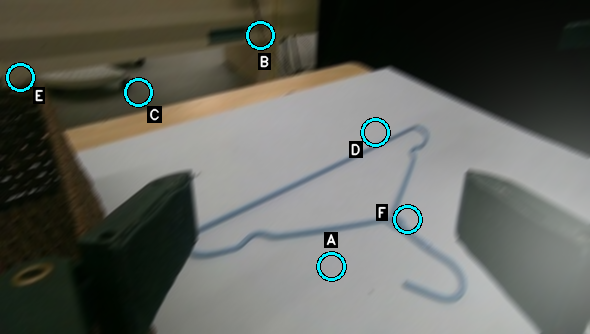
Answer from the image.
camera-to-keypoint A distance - 283 mm
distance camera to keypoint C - 1634 mm
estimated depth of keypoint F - 336 mm
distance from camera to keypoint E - 1068 mm
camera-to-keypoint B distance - 1623 mm
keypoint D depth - 469 mm
